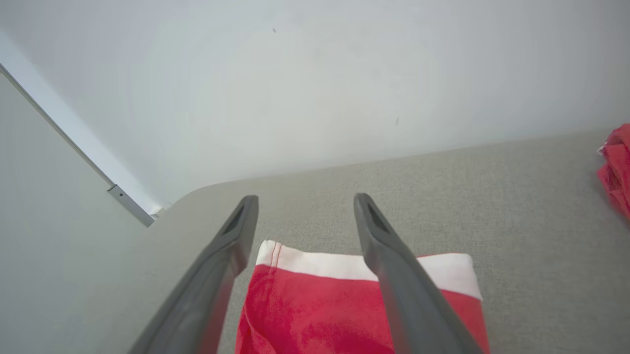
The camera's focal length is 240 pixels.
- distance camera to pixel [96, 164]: 107.9 cm.
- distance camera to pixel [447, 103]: 45.2 cm.
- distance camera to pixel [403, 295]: 6.6 cm.
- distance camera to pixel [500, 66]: 39.0 cm.
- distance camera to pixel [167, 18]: 54.2 cm.
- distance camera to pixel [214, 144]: 73.5 cm.
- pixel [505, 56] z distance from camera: 38.0 cm.
